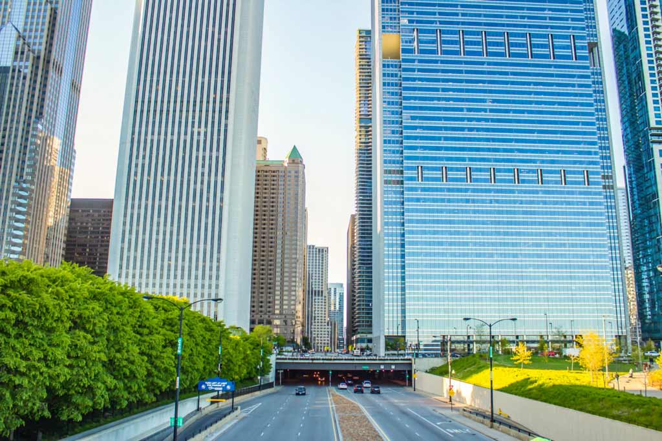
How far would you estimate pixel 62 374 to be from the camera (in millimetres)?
28859

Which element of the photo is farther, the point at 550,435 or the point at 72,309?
the point at 550,435

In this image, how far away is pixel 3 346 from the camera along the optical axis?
2572cm

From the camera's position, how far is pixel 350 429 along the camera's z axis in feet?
148

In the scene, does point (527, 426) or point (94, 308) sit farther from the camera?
point (527, 426)

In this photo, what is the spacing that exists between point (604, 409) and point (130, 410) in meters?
37.4

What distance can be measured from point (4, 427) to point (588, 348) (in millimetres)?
63356

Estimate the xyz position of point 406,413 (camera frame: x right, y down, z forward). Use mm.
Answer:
(8239, 20965, 59062)

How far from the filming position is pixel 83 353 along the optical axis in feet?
106

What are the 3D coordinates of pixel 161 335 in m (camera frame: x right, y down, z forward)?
(-15.57, 10.60, 50.16)

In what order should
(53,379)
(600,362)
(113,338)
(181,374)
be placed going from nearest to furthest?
(53,379) → (113,338) → (181,374) → (600,362)

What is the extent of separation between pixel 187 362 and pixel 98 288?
22.9 metres

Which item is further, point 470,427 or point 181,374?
point 181,374

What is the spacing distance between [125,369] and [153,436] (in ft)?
18.6

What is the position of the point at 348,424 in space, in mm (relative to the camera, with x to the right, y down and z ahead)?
(1570, 18042, 48094)

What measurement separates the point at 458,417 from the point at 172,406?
28562 mm

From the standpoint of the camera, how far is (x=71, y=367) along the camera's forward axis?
105 feet

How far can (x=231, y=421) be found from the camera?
51062 millimetres

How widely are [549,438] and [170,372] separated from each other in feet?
108

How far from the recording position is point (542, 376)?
5725cm

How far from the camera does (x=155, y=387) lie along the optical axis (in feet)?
156

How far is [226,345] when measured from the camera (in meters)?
77.3

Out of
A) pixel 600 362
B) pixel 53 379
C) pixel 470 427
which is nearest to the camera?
pixel 53 379
